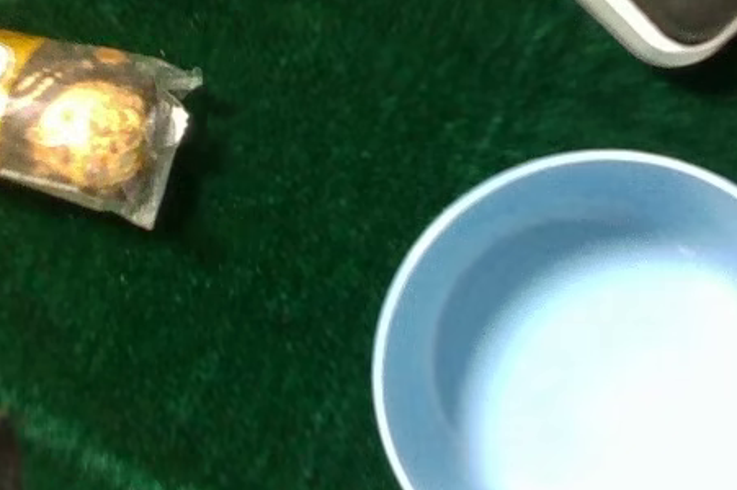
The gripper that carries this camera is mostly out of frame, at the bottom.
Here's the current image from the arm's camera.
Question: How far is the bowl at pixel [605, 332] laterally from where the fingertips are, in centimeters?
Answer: 6.9 cm to the right.

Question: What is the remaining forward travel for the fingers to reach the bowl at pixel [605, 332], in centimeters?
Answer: About 15.9 cm.

